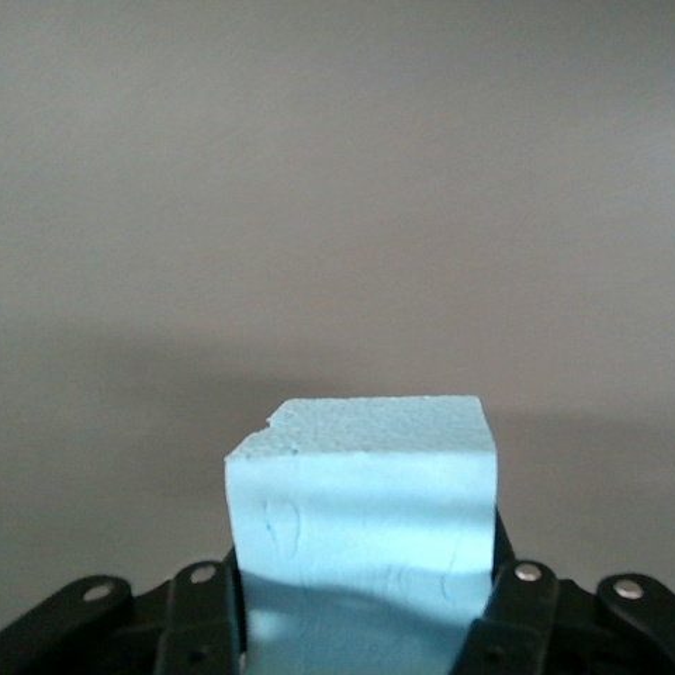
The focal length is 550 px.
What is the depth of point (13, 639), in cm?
9.8
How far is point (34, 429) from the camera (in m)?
0.32
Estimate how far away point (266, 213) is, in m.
0.29
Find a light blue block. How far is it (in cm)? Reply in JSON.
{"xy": [362, 498], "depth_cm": 11.0}
